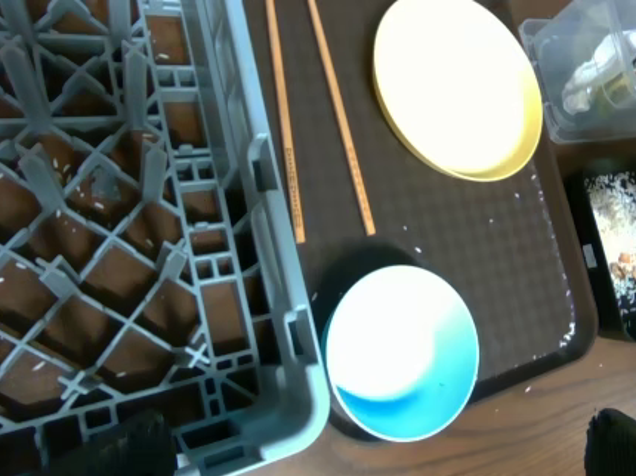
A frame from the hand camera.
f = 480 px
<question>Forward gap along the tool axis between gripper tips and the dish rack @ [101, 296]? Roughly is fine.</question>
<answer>18 centimetres.</answer>
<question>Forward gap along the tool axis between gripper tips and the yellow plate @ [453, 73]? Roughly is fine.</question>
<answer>42 centimetres.</answer>
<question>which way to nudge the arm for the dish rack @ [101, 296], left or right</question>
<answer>Left.</answer>
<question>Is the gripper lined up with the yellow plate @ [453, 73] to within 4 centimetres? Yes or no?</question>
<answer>No.</answer>
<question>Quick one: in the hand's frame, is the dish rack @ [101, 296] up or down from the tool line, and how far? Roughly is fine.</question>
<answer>7 centimetres down.</answer>
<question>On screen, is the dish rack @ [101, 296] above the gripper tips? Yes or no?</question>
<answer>Yes.</answer>
